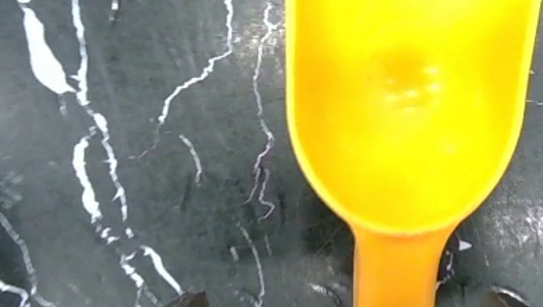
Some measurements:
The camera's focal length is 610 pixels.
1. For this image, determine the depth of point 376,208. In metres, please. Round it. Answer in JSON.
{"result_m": 0.15}
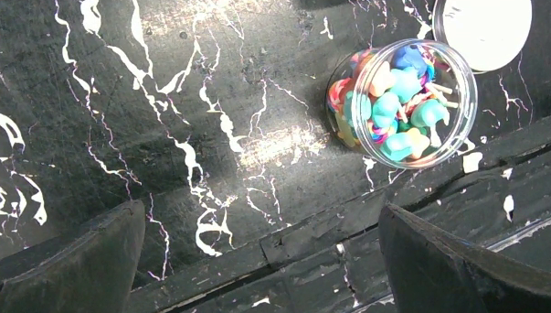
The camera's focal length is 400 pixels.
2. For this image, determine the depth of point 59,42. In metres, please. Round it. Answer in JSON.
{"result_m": 0.25}
